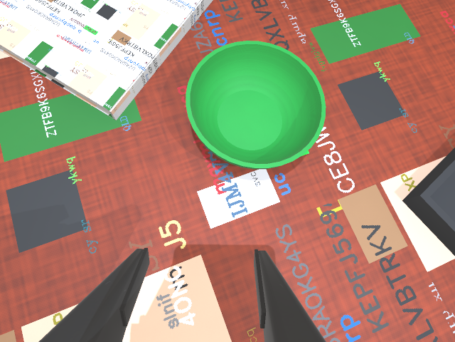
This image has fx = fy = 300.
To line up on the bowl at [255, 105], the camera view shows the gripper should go up.
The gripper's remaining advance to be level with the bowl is 6.1 inches.
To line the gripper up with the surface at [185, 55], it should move 1.1 inches left and 2.4 inches up.
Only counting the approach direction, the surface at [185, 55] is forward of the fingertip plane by 7.2 inches.
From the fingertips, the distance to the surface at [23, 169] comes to 6.9 inches.
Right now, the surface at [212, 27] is 8.7 inches from the gripper tips.
